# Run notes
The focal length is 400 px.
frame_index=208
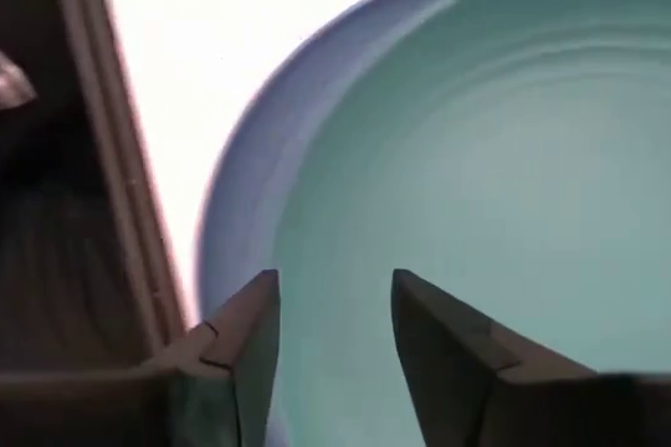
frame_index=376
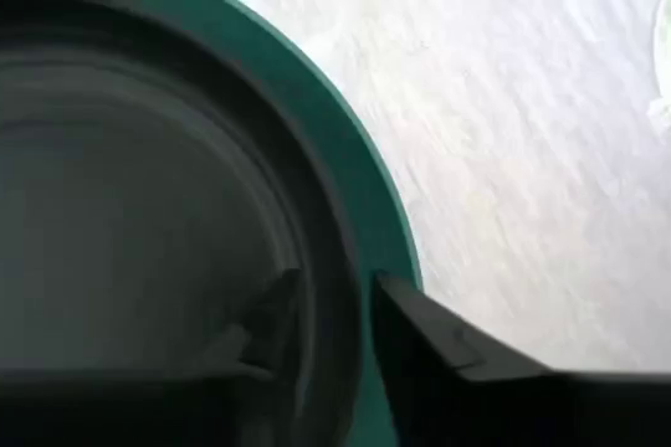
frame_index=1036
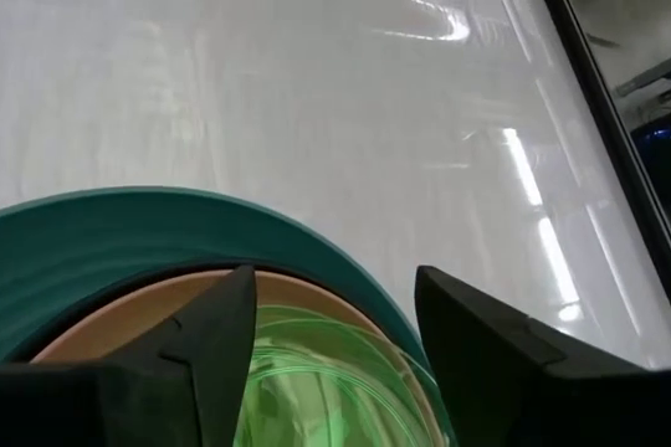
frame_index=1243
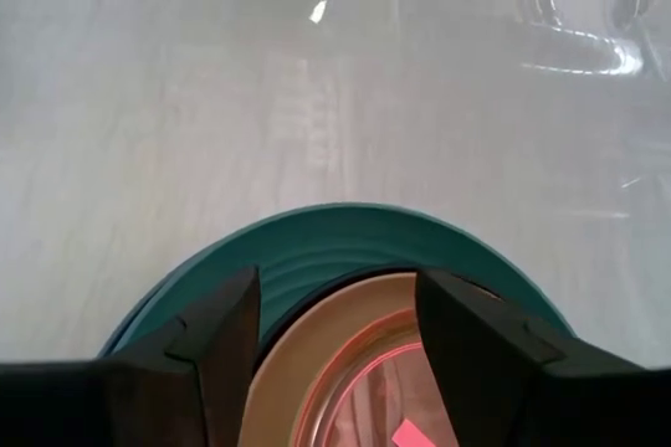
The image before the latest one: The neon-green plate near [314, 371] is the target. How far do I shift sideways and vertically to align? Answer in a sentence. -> For a straight-on approach to the neon-green plate near [314, 371], shift the end effector 0.2 inches left and 2.8 inches down.
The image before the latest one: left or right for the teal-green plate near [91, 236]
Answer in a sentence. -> Relative to the end effector, the teal-green plate near [91, 236] falls on the left.
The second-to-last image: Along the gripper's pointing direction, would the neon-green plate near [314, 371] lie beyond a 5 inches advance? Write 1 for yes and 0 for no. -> 0
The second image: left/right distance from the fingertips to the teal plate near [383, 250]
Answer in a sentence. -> The lateral move that lines the hand up with the teal plate near [383, 250] is 0.7 inches right.
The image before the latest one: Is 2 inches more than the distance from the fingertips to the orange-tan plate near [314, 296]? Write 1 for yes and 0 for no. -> 0
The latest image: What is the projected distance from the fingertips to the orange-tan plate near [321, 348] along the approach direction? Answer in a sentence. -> The orange-tan plate near [321, 348] lies ahead of the gripper tips, along the gripper axis, by 2.3 inches.
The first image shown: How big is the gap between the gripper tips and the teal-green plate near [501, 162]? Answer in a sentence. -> From the end effector fingertips to the teal-green plate near [501, 162] it is 4.3 inches.
